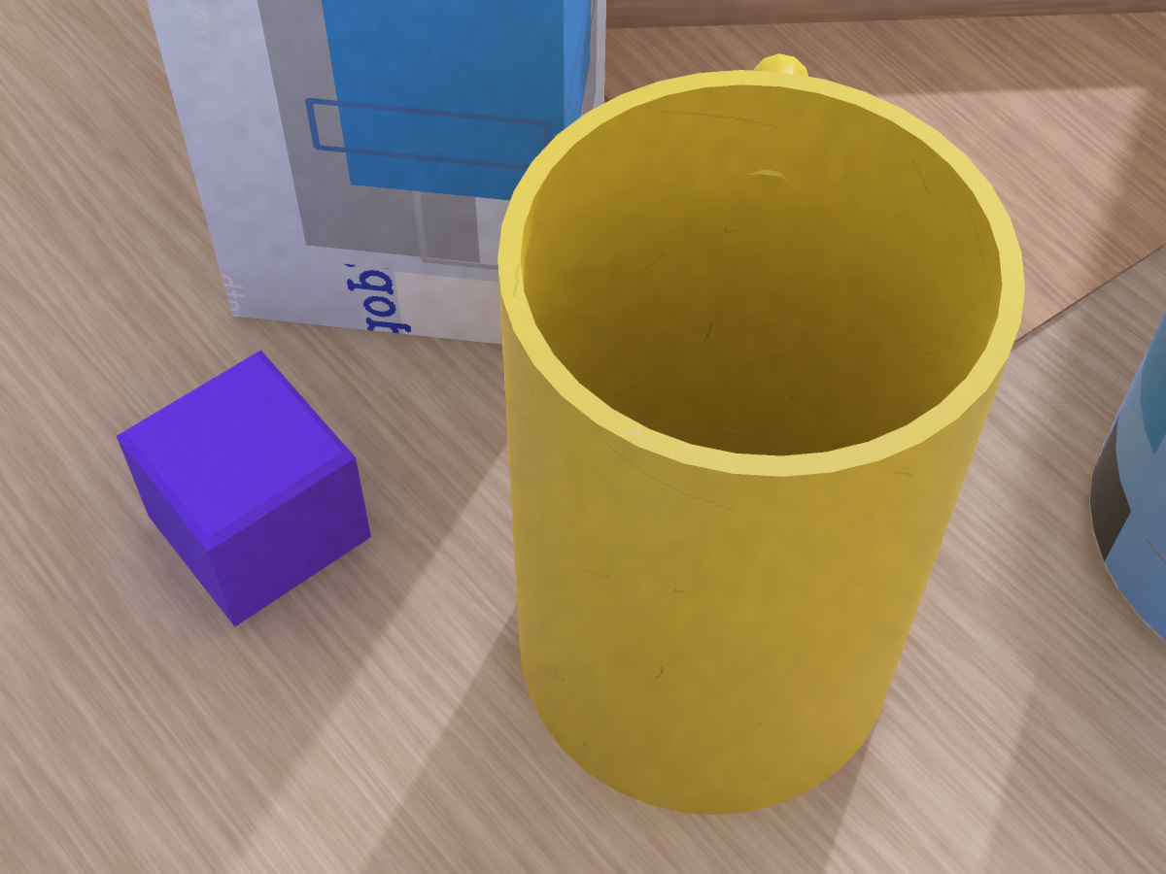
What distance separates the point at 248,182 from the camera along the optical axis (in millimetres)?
321

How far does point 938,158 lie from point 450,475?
13.5cm

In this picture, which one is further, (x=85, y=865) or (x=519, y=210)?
(x=85, y=865)

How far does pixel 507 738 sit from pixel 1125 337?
0.519 feet

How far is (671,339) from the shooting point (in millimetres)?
291

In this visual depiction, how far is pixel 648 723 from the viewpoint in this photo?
27.1 cm

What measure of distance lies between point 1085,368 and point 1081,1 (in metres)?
0.108

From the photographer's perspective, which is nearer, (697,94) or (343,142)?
(697,94)

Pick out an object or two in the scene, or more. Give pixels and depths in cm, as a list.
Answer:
- mug (746, 338): 29.2 cm

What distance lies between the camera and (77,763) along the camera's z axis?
0.302m

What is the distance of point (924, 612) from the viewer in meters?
0.320

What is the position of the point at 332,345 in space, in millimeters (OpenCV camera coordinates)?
(-53, -19, 354)

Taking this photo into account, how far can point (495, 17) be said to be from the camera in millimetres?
279

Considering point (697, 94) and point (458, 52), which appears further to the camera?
point (458, 52)

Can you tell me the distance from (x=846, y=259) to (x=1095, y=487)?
0.091 m

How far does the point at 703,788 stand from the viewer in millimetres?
287

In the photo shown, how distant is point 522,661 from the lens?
0.309 meters

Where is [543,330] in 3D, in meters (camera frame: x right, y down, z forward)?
(-0.006, -0.016, 0.258)
